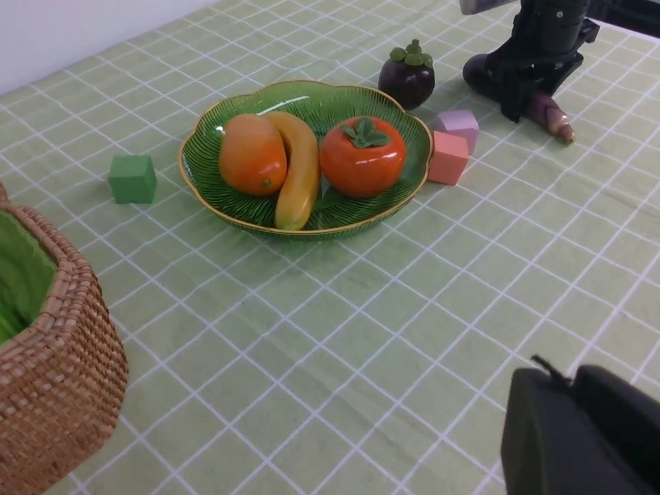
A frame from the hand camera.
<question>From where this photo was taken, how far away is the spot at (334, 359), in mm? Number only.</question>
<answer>499</answer>
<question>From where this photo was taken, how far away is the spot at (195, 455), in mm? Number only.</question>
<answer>436</answer>
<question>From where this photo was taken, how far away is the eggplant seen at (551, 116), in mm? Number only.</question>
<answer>709</answer>
